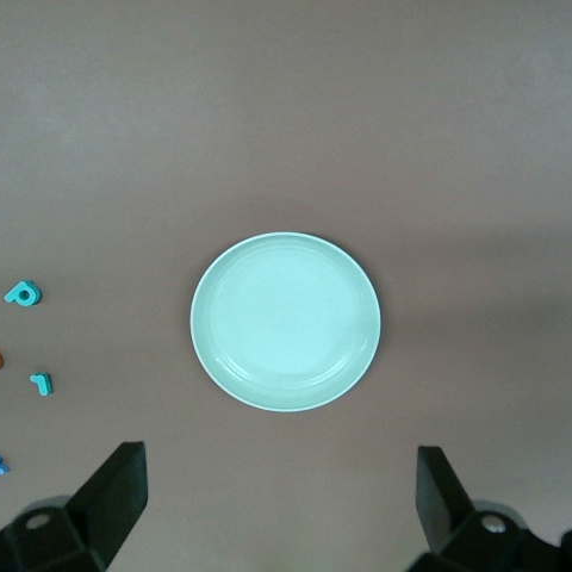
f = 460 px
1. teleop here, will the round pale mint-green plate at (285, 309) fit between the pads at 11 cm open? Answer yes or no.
no
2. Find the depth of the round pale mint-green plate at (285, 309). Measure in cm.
49.7 cm
